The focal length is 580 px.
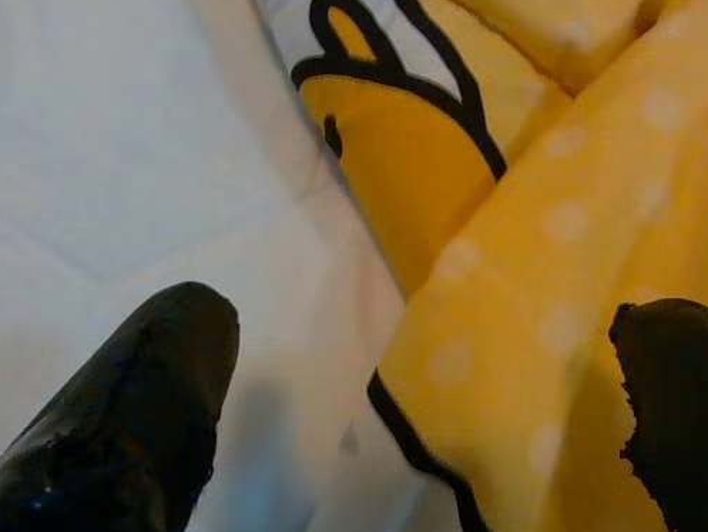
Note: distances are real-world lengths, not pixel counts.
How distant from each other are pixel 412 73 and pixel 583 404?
0.090 metres

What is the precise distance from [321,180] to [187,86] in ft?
0.160

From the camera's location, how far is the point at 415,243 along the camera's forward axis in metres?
0.151

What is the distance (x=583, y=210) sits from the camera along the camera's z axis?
0.437 feet

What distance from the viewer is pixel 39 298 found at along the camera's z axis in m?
0.151

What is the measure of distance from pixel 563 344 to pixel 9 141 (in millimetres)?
151

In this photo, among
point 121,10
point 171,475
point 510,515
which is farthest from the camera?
point 121,10

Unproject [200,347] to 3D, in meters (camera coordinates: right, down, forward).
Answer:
(-0.022, 0.012, 0.086)

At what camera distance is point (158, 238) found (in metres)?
0.160

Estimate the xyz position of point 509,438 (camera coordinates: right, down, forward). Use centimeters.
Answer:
(3.4, 3.8, 12.5)

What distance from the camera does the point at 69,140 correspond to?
16.2cm

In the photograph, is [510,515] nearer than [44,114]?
Yes

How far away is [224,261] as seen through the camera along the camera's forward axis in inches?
6.39

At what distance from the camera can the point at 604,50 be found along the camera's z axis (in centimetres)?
15.5

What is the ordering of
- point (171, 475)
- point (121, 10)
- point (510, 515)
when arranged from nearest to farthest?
1. point (171, 475)
2. point (510, 515)
3. point (121, 10)

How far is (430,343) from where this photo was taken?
13.6cm

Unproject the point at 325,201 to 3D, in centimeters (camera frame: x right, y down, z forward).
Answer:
(-0.8, -1.9, 17.1)

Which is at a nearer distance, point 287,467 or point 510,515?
point 510,515

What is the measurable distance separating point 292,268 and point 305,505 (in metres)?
0.063

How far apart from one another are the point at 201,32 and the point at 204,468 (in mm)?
144

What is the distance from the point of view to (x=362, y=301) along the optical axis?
0.161 m

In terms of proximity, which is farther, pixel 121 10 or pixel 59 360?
pixel 121 10

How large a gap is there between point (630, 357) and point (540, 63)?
0.090 meters
